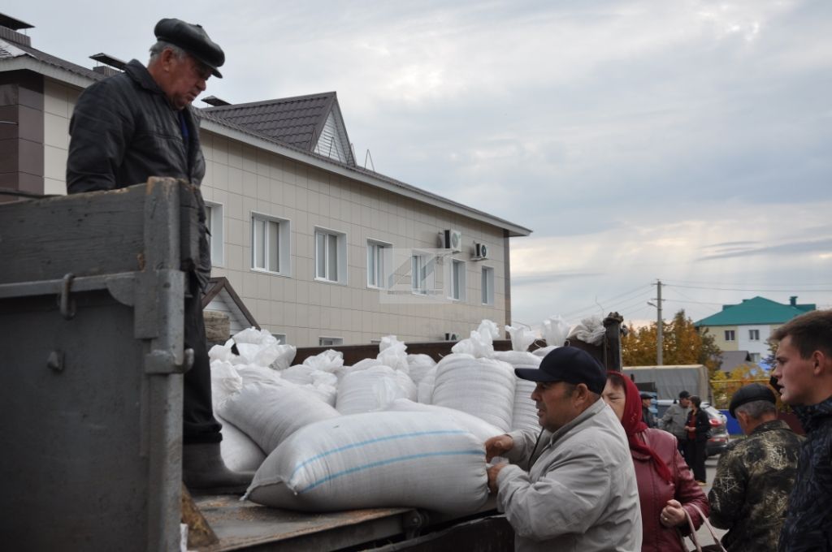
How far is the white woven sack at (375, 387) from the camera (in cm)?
481.2
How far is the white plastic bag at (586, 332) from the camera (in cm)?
550.8
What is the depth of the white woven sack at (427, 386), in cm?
509.8
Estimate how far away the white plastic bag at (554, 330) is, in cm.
562.9
